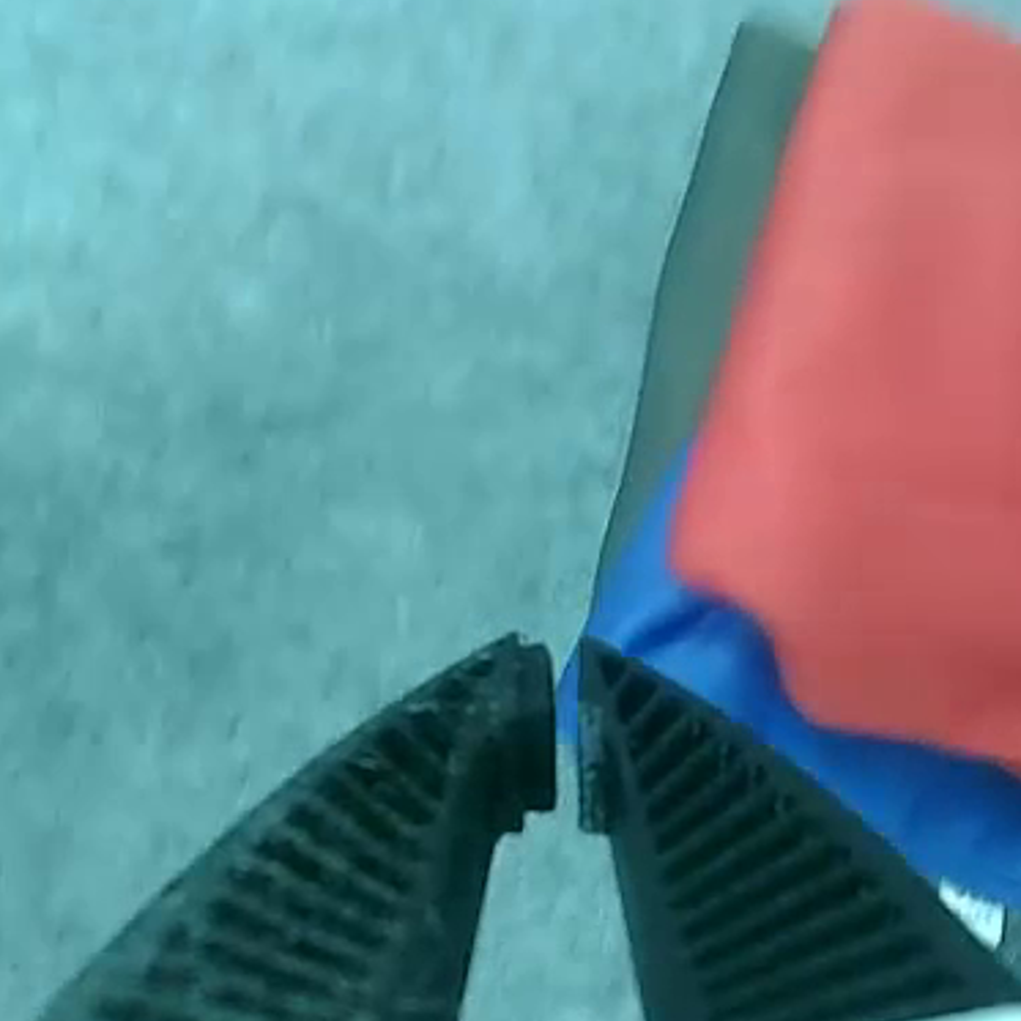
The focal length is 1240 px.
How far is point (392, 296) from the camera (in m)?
0.298
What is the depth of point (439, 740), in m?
0.118
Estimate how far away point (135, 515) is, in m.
0.279
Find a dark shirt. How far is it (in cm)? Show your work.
Position in the image: (715, 277)
Opposite edges: (609, 576), (779, 27)
Size in the image = sqrt((779 - 609)**2 + (576 - 27)**2) = 575 px
Physical size ~ 13.0 cm
Depth = focal length * physical size / size in the image = 1240 * 13.0 / 575 = 28.0 cm
